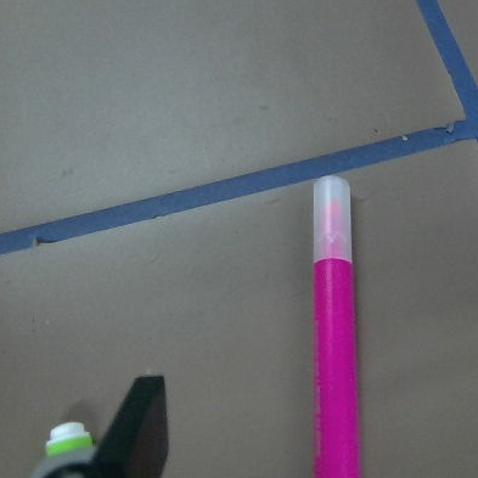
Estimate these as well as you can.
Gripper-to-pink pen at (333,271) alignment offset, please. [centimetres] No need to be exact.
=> Right by 1 centimeter, up by 2 centimeters
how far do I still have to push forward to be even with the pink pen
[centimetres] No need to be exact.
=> 6 centimeters
